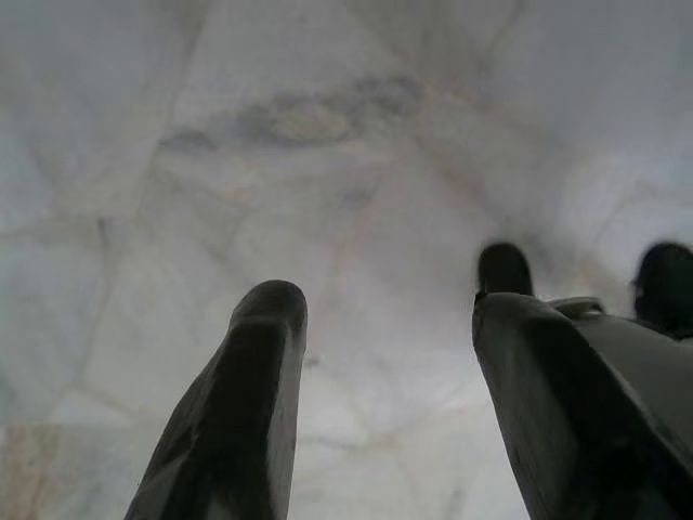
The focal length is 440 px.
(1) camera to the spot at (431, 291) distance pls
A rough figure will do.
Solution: Around 638 millimeters.
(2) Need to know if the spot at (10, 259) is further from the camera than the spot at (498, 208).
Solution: Yes.
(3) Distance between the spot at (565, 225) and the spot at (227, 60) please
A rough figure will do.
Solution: Around 541 millimeters.
